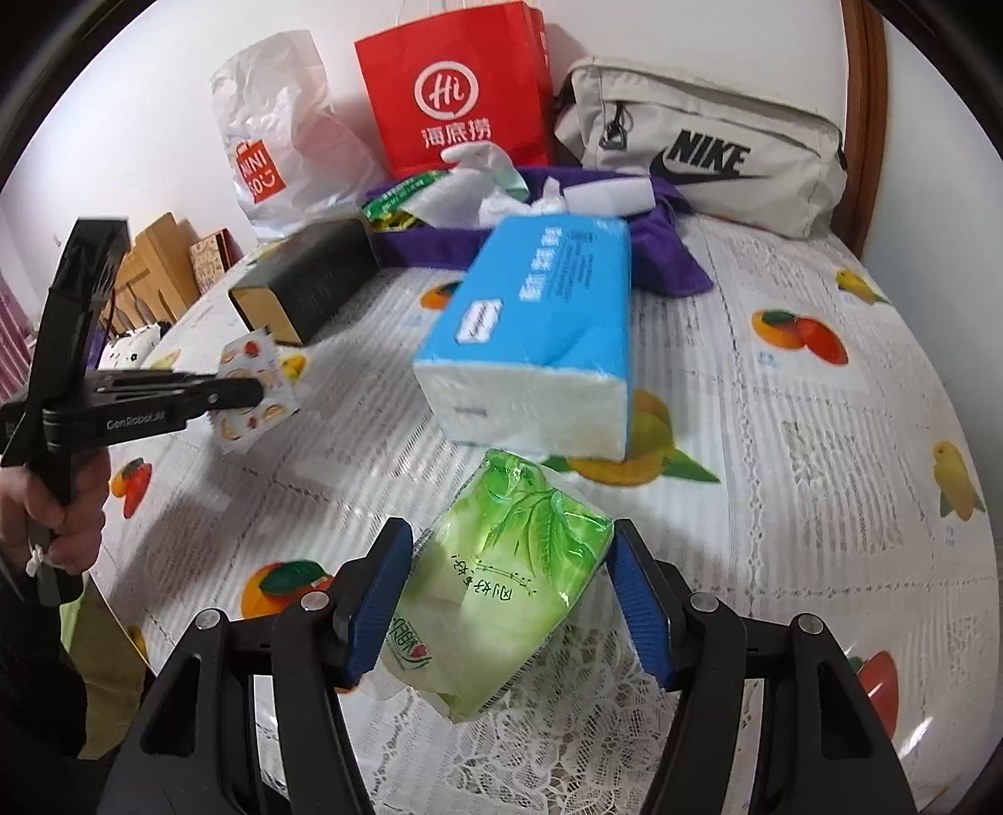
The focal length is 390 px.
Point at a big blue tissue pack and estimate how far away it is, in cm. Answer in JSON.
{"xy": [540, 339], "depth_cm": 14.8}
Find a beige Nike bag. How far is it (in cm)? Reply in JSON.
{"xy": [703, 145], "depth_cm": 29.1}
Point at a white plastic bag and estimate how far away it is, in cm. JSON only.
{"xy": [270, 138], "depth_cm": 32.7}
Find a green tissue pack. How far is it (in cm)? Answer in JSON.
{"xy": [502, 596], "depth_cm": 9.6}
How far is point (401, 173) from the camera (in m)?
0.456
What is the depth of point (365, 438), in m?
0.202
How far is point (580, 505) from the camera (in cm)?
11.0
